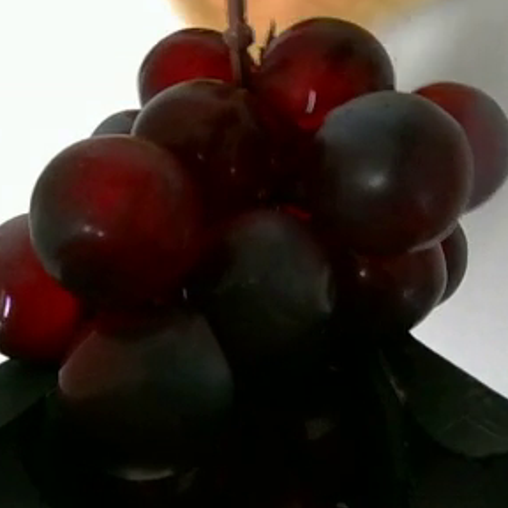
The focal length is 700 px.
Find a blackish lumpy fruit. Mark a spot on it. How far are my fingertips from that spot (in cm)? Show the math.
Where the fingertips would meet: at (245, 298), depth ≈ 14.9 cm
Blackish lumpy fruit: at (145, 394), depth ≈ 8.5 cm
Ahead = object depth − fingertip depth = 8.5 − 14.9 = -6.4 cm
Right of the fingertips ≈ -1.0 cm
Down from the fingertips ≈ 0.5 cm
Total distance = √(ahead² + right² + down²) = √((-6.4)² + (-1.0)² + 0.5²) = 6.5 cm
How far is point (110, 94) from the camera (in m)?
0.318
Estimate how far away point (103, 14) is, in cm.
30.1
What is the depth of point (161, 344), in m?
0.088
